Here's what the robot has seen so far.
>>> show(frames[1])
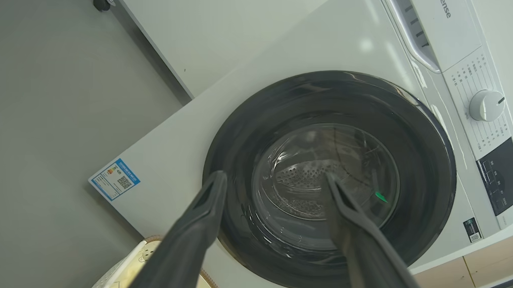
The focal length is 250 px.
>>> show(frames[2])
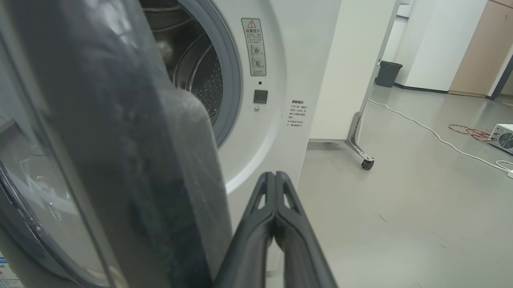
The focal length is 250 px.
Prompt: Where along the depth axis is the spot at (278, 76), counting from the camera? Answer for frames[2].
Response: Around 15.0 inches

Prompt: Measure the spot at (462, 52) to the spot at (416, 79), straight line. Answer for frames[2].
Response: Around 26.2 inches

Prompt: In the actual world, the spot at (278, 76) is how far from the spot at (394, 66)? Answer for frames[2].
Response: Around 135.6 inches

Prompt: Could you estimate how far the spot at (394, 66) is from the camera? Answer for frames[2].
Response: Around 124.9 inches

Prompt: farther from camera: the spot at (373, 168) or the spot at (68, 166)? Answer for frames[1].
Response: The spot at (68, 166)

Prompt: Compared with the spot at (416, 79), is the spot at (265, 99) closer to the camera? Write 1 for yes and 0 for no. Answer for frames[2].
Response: 1

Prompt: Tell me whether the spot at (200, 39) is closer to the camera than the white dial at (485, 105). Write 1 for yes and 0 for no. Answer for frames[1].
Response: 0

